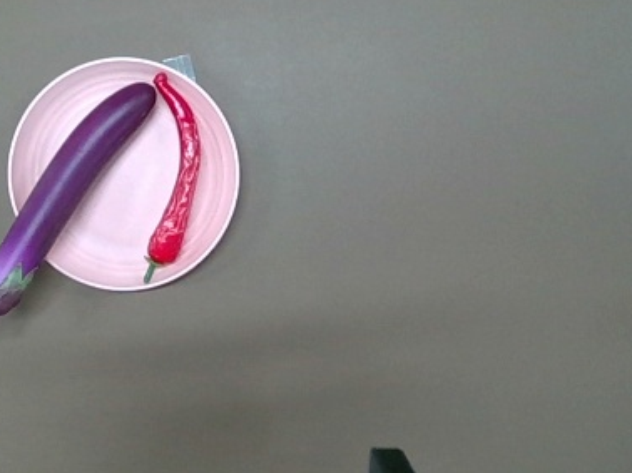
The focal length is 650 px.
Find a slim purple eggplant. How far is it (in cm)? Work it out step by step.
Position in the image: (106, 129)
Opposite edges: (33, 192), (68, 217)
Apparent size = √((68 - 33)² + (217 - 192)²) = 43 px
Real size ≈ 3.5 cm
Distance = focal length × real size / apparent size = 650 × 3.5 / 43 = 52.9 cm
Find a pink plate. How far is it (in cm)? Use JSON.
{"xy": [102, 246], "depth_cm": 56.8}
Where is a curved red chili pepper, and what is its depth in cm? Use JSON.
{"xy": [166, 243], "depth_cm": 55.1}
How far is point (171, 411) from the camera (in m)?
0.580
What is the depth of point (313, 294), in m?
0.569
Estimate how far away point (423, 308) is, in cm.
56.6
